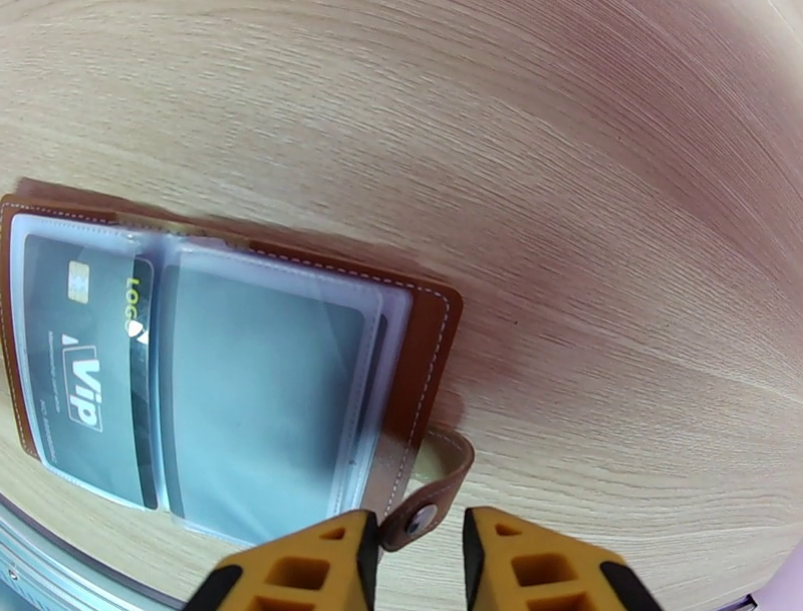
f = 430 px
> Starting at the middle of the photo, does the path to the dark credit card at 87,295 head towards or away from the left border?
towards
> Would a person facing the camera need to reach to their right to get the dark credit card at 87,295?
yes
